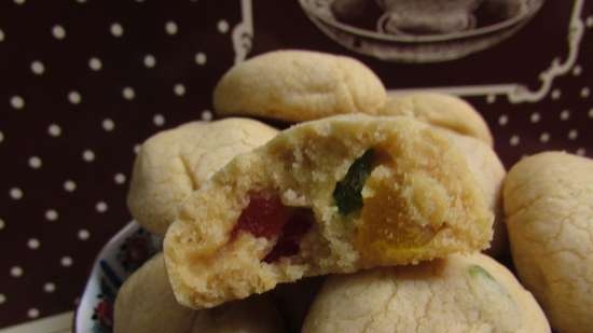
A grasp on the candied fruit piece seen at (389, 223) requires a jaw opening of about 0.5 inches.
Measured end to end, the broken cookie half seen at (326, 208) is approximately 1.8 inches.
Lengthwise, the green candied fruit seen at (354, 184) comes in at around 0.4 inches.
